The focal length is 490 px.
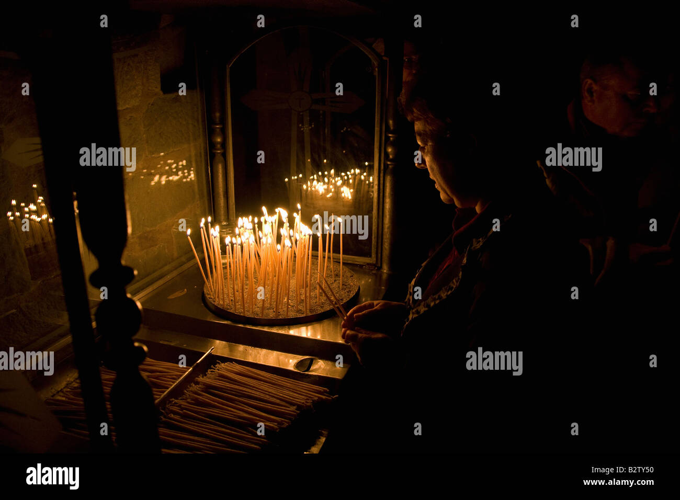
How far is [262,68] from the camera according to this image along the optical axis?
2500 millimetres

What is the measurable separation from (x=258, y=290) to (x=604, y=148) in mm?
1902

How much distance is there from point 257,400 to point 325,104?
1515mm

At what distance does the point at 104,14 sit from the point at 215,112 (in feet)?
6.12

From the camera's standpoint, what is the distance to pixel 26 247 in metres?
1.81

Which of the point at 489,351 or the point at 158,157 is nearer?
the point at 489,351

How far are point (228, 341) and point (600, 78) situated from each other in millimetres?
2197

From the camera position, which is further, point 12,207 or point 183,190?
point 183,190

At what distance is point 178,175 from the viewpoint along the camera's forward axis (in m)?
2.64

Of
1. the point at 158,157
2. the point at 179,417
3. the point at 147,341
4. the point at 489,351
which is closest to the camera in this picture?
the point at 489,351

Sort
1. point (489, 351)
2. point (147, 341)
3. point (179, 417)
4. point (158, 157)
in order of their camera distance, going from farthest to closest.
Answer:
1. point (158, 157)
2. point (147, 341)
3. point (179, 417)
4. point (489, 351)

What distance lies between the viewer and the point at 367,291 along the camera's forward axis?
240 centimetres

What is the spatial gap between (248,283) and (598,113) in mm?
1953

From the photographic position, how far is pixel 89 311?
796 mm

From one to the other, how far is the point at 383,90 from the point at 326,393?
1.43 meters

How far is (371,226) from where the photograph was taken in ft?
8.55

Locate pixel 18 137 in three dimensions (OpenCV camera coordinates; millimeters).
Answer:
(-1123, -392, 1715)

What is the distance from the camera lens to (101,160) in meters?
0.72

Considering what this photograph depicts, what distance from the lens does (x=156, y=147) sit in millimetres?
2457

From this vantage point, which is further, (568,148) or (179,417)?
(568,148)

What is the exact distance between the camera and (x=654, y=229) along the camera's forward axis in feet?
8.15

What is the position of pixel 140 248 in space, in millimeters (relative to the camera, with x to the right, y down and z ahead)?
(-988, -6, 2438)

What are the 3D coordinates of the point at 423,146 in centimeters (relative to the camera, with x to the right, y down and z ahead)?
(26, -32, 152)
